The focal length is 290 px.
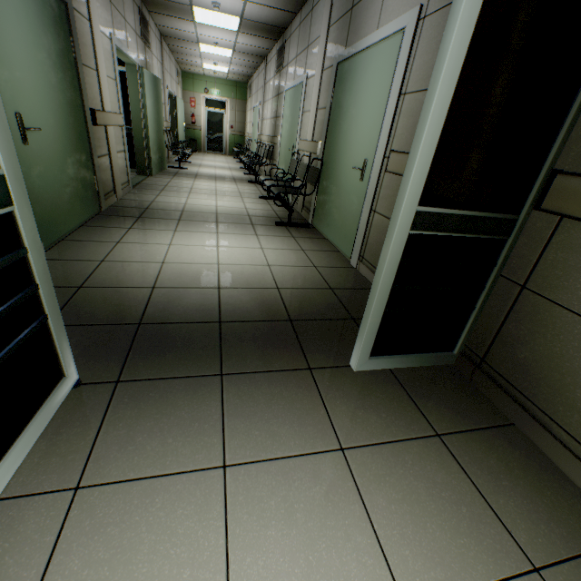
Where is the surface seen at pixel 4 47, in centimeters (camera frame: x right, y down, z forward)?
(-204, -173, 207)

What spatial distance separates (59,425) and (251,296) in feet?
4.66

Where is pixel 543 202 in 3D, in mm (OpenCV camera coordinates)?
(1189, -412, 1366)

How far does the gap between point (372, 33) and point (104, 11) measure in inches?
148

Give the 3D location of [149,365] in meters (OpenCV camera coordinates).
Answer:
(-0.76, 0.40, 1.56)

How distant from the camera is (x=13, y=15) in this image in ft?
7.08

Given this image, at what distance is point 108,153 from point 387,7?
385 centimetres

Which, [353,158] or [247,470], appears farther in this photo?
[353,158]

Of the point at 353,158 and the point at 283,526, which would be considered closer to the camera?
the point at 283,526

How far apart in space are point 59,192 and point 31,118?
648 millimetres

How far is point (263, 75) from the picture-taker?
9258 mm

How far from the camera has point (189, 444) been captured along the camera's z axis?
120cm

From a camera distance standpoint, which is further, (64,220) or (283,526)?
(64,220)

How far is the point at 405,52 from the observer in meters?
2.38

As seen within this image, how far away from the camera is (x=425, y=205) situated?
1338 millimetres

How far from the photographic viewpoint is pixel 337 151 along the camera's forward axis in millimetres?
3717

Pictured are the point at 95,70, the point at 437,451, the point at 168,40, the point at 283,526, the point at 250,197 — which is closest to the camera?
the point at 283,526

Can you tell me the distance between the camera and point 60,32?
2818 millimetres

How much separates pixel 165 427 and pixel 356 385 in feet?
3.21

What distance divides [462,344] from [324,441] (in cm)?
113

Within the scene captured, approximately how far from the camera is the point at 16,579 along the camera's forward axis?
0.80 metres

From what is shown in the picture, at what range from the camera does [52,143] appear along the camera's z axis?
2.69 metres

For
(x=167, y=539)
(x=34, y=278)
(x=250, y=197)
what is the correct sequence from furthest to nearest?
(x=250, y=197), (x=34, y=278), (x=167, y=539)
